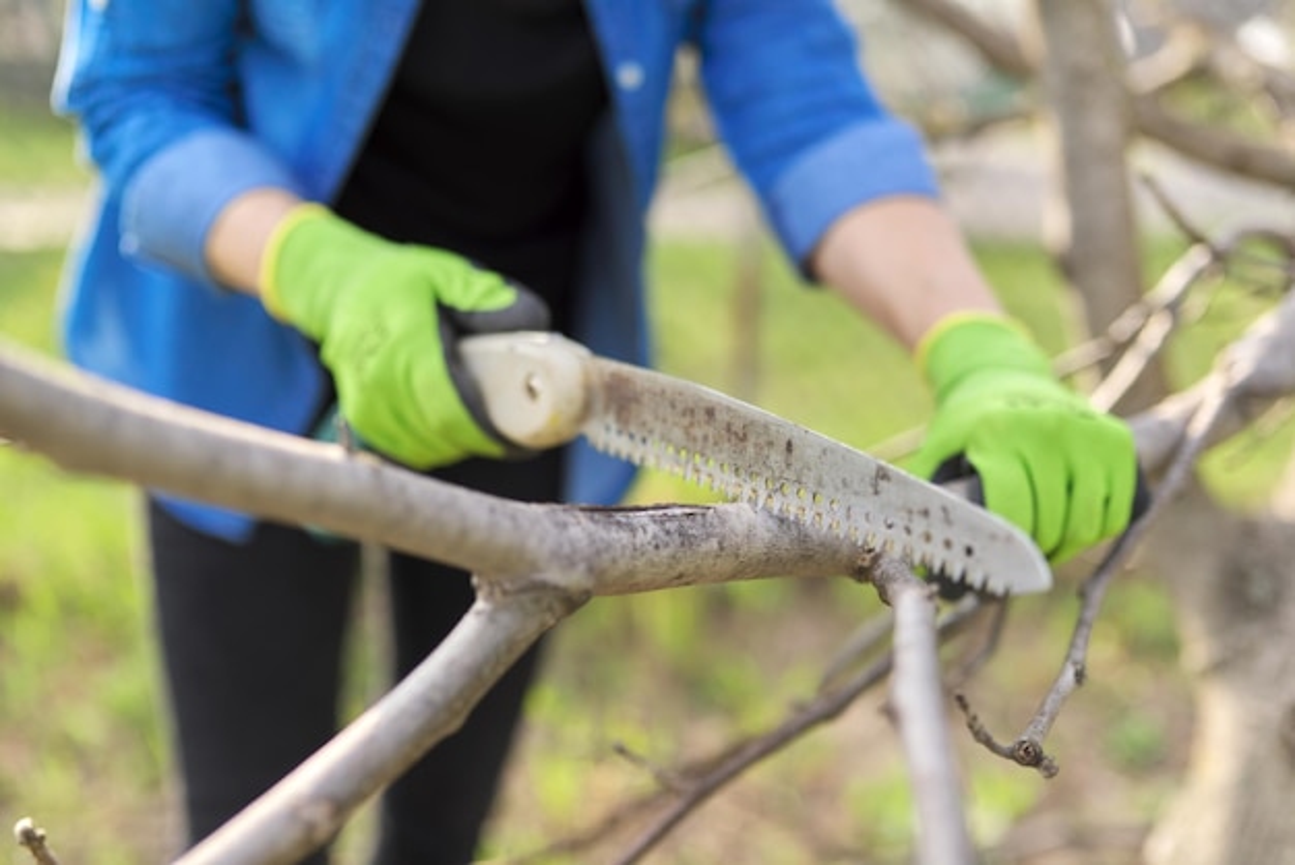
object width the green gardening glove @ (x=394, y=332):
8.6cm
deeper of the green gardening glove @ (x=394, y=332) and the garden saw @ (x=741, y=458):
the green gardening glove
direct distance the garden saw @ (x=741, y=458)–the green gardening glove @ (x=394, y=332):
25.5cm
